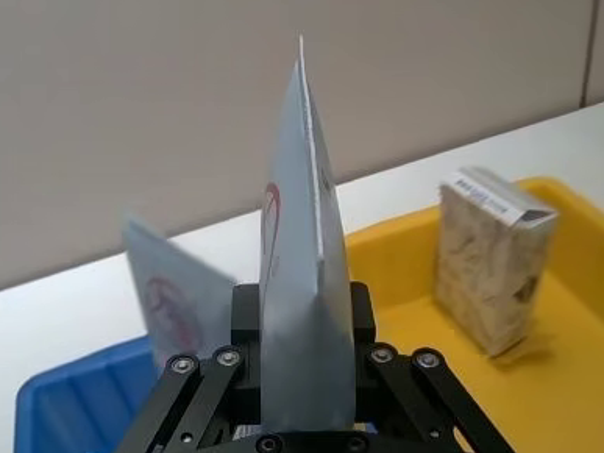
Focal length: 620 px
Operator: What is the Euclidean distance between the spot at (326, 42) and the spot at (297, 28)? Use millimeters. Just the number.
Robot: 32
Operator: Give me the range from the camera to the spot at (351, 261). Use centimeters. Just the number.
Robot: 41.5
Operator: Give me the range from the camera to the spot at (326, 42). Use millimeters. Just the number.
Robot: 520
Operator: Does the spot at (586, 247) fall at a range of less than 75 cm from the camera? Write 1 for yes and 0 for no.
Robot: 1
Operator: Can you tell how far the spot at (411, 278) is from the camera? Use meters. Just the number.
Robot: 0.437
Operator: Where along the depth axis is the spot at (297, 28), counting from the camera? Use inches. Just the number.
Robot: 19.8
